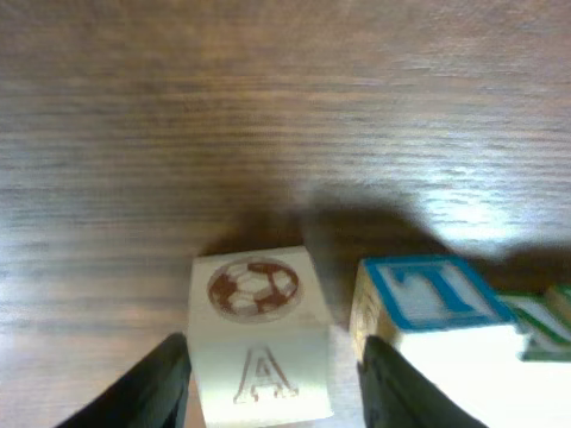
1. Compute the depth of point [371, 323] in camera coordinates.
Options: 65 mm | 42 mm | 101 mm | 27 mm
101 mm
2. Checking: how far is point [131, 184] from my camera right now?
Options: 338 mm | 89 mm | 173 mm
89 mm
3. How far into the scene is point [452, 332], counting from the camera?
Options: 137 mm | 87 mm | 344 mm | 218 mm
87 mm
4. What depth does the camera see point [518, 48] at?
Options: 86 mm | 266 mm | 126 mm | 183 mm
86 mm
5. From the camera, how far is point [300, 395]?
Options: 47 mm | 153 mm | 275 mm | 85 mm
85 mm
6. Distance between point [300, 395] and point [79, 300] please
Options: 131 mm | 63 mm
63 mm
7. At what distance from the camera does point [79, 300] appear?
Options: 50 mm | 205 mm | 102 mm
102 mm
